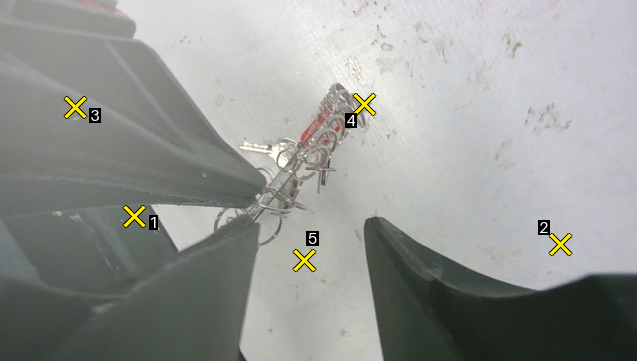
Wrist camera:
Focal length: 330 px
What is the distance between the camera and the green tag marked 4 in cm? 28.5 centimetres
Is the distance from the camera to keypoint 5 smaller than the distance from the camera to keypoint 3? no
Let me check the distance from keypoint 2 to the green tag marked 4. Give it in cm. 21.6 centimetres
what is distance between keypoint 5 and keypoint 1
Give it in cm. 16.7 centimetres
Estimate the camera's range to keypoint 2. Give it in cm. 29.0 centimetres
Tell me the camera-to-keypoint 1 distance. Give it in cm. 30.9 centimetres
